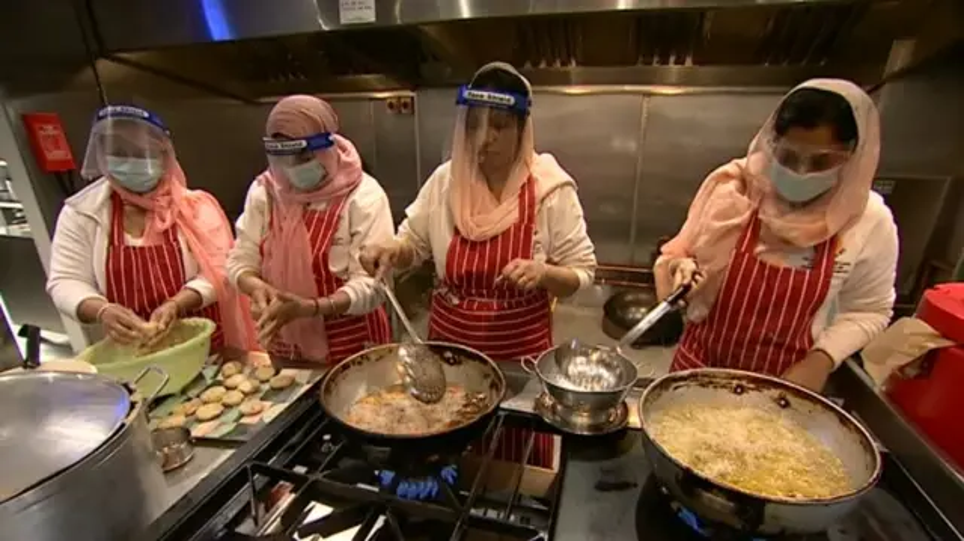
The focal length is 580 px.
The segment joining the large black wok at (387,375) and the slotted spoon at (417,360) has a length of 0.09 m.
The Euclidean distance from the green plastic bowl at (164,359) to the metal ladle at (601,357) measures 0.96 m.
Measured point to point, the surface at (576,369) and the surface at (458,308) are 0.60 m apart.
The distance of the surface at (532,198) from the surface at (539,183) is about 0.05 m.
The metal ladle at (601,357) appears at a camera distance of 1.17 m.
